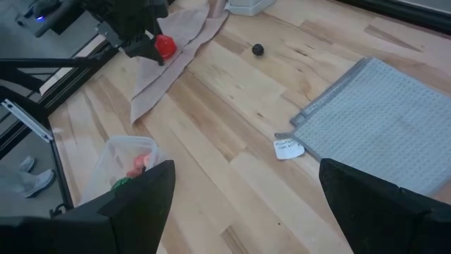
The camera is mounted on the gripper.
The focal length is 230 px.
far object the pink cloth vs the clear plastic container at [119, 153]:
The pink cloth.
